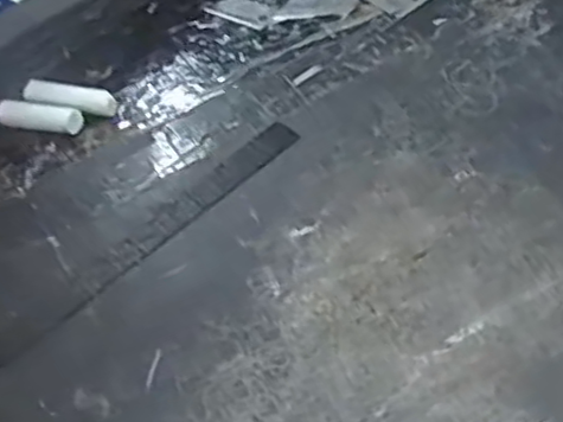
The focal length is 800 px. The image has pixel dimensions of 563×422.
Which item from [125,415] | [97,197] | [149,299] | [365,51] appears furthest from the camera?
[365,51]

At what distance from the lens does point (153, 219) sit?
315 millimetres

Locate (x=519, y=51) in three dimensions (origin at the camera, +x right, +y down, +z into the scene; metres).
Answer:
(0.106, -0.071, 0.354)

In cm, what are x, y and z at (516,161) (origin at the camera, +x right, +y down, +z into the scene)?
(9.3, -1.9, 31.3)

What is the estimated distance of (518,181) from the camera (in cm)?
30.6

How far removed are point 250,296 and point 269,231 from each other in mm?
30

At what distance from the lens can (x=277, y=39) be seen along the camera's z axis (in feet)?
1.345

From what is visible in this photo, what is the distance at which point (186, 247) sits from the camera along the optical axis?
1.001 feet

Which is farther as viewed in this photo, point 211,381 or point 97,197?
point 97,197

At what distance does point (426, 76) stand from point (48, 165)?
17.7 centimetres

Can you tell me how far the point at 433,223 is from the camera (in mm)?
300

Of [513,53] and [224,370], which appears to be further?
[513,53]

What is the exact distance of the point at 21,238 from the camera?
316 mm

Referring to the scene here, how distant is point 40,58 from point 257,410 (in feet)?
0.758

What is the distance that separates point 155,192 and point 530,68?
170mm

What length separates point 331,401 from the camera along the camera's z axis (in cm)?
25.8

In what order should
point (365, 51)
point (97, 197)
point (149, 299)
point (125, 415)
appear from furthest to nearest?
point (365, 51) → point (97, 197) → point (149, 299) → point (125, 415)

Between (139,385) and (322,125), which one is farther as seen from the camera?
(322,125)

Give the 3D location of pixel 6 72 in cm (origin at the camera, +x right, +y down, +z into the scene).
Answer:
(-13.4, -6.7, 39.7)

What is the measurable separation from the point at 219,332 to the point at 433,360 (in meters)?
0.074

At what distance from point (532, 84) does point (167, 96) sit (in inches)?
6.69

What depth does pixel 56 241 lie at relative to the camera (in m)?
0.313

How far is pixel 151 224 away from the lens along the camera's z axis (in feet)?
1.028
